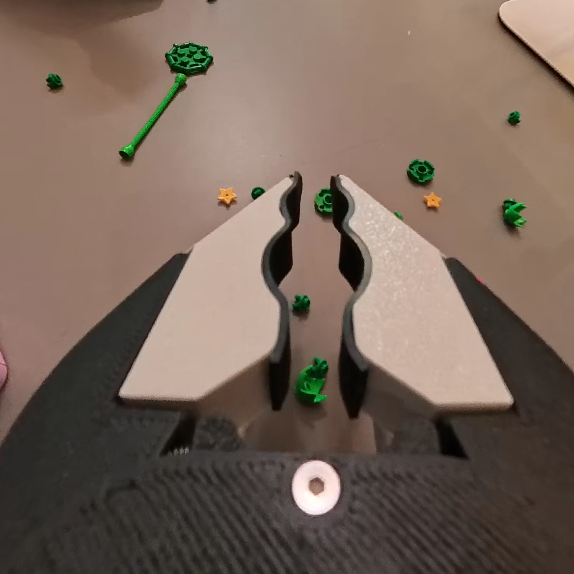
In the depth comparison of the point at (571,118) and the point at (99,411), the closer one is the point at (99,411).
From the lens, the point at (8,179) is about 20.6 centimeters away.
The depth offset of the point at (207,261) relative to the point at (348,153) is -13.2 centimeters.
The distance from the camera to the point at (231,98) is 23.6 centimeters.
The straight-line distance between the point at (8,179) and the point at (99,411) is 19.1 centimeters.
